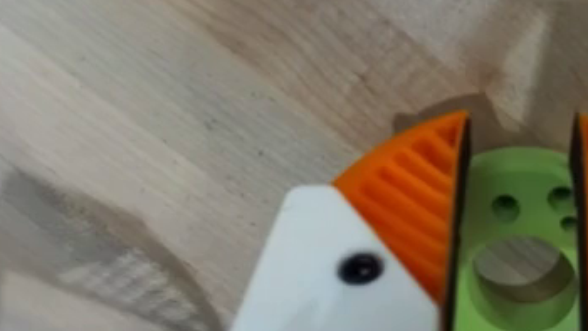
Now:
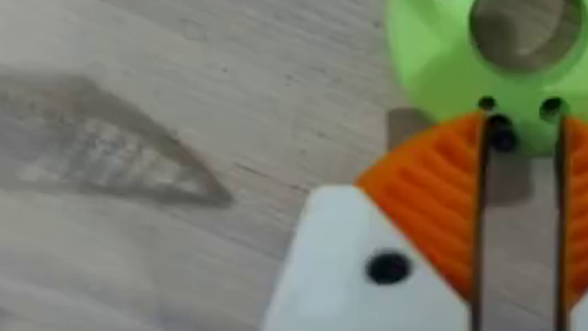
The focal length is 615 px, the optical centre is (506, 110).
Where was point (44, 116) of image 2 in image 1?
[90, 221]
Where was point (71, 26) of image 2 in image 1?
[133, 156]
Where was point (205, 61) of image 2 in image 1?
[238, 214]
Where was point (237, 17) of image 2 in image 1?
[275, 186]
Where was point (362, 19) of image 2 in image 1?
hidden
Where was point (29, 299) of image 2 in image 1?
out of view
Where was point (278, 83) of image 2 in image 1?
hidden
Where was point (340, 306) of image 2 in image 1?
on the gripper
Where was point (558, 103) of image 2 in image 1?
out of view
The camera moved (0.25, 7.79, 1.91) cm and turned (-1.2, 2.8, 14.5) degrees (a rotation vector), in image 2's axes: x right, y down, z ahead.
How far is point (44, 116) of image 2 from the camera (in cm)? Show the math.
Same point in image 1: (90, 221)
Lens distortion: small
Corrected for the turn = (90, 221) rotated by (1.2, -2.8, -14.5) degrees = (89, 319)
Disparity in y = 319 - 116 = 203 px
Pixels from centre = 319 - 110 = 209 px
Depth = (focal length * move down - pixels from centre * move ahead) / disparity = (615 * 7.79 - 209 * 1.91) / 203 = (4790.85 - 399.19) / 203 = 4391.66 / 203 = 21.6 cm
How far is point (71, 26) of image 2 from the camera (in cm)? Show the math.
Same point in image 1: (133, 156)
Lens distortion: small
Corrected for the turn = (133, 156) rotated by (1.2, -2.8, -14.5) degrees = (115, 243)
Disparity in y = 243 - 26 = 217 px
Pixels from centre = 243 - 110 = 133 px
Depth = (focal length * move down - pixels from centre * move ahead) / disparity = (615 * 7.79 - 133 * 1.91) / 217 = (4790.85 - 254.03) / 217 = 4536.82 / 217 = 20.9 cm
